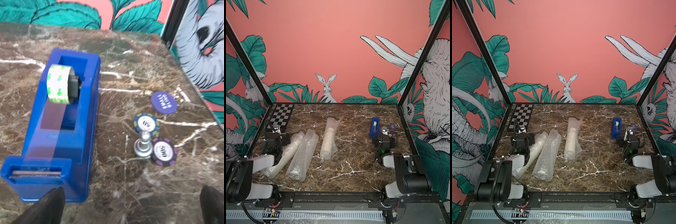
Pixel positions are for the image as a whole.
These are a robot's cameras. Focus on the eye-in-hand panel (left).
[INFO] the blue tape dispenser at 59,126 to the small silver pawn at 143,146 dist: 0.099 metres.
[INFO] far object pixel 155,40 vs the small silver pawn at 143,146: Pixel 155,40.
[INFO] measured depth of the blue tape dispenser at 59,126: 0.137 metres.
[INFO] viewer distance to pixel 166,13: 0.393 metres.
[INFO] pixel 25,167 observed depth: 0.102 metres.
